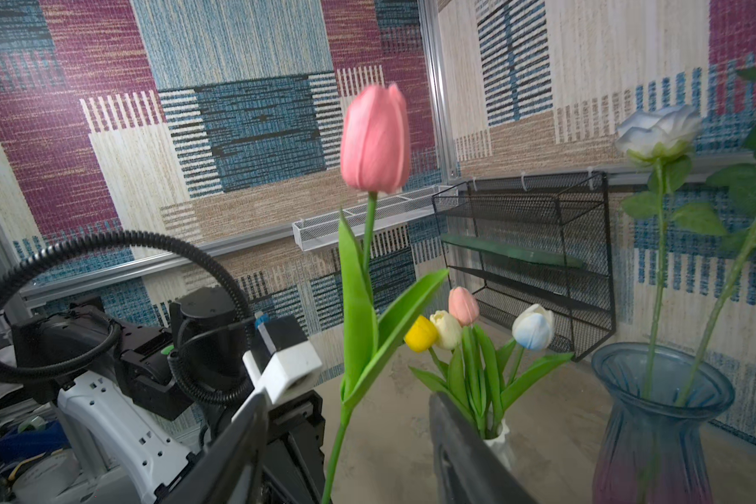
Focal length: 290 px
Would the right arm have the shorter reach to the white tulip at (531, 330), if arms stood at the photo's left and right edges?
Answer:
yes
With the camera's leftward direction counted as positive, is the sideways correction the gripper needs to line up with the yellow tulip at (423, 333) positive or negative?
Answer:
negative
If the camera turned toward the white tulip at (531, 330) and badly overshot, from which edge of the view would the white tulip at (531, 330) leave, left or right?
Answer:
left
